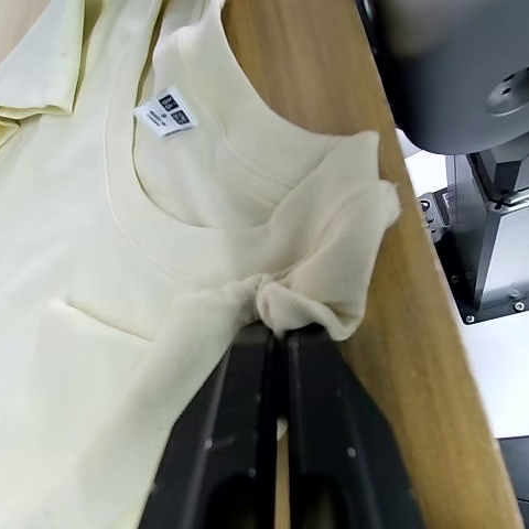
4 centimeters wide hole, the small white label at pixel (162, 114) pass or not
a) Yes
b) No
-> a
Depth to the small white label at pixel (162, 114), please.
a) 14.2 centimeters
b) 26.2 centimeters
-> a
